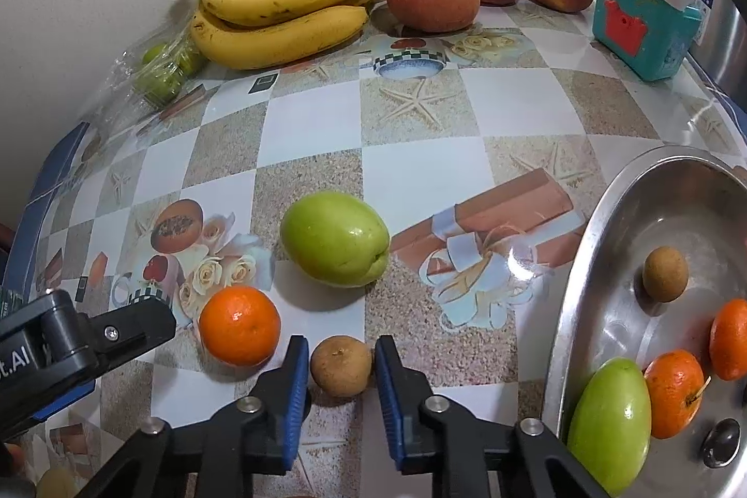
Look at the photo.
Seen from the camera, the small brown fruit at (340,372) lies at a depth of 11.4 cm.
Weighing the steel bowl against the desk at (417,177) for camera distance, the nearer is the steel bowl.
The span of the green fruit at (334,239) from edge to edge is 4.7 cm.
